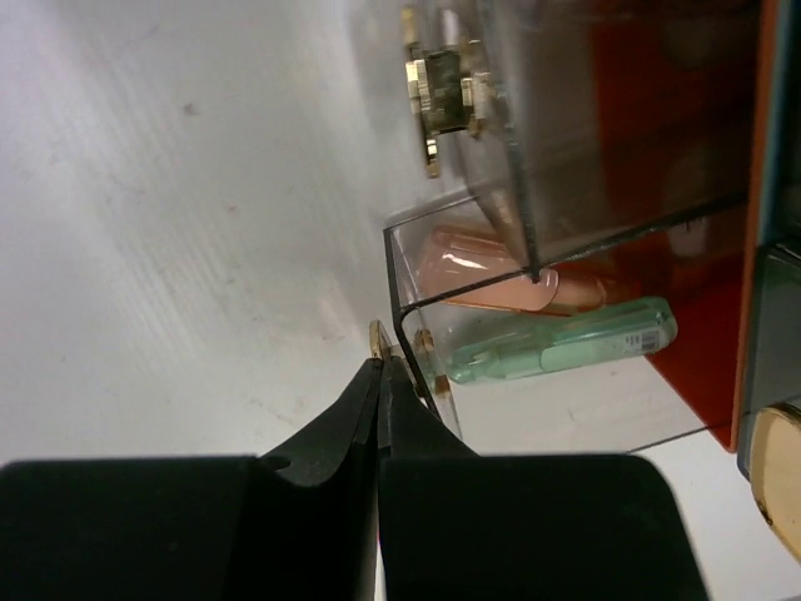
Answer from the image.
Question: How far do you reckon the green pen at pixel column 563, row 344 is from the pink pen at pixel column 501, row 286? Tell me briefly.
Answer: About 32 millimetres.

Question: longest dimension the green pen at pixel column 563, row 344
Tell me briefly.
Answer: It's 83 millimetres long.

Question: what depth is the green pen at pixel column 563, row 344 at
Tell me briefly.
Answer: Estimated at 181 millimetres.

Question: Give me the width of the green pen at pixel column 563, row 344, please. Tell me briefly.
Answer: Somewhere near 19 millimetres.

